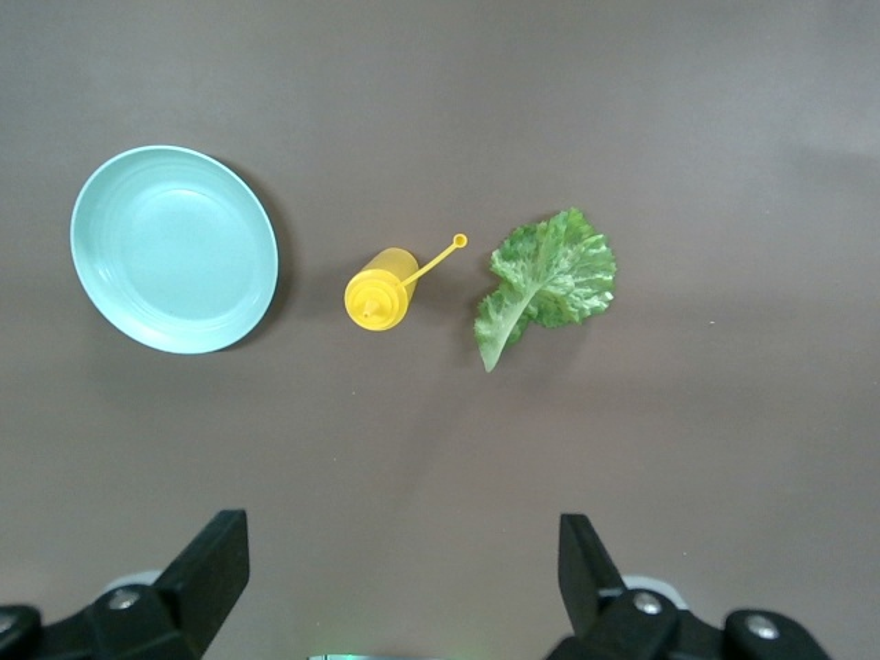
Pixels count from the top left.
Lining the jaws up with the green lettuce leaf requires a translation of 5 inches right and 3 inches up.
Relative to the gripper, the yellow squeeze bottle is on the left.
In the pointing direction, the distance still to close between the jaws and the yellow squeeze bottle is 9 inches.
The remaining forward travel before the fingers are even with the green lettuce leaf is 14 inches.
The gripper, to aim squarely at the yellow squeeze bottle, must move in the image up.
